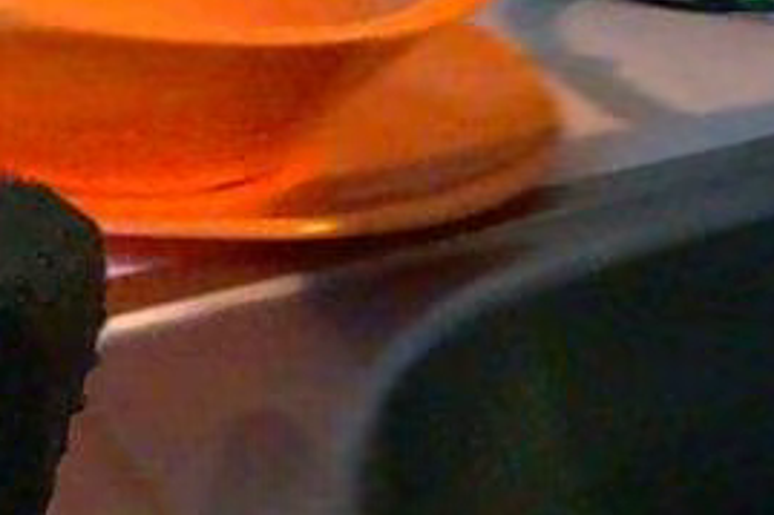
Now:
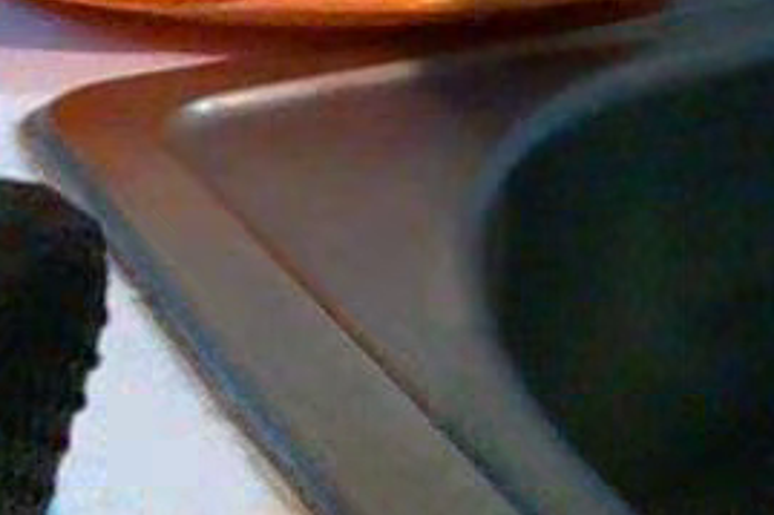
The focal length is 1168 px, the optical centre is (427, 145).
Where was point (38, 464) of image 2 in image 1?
on the gripper
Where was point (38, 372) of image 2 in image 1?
on the gripper
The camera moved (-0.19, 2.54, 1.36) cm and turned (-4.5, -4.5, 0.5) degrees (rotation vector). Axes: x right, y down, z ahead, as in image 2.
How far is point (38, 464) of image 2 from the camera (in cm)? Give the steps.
Match in image 1: it moves with the camera, so can't triangulate
Estimated depth ≈ 8.6 cm
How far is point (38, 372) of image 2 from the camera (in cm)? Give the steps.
Match in image 1: it moves with the camera, so can't triangulate
Estimated depth ≈ 8.6 cm
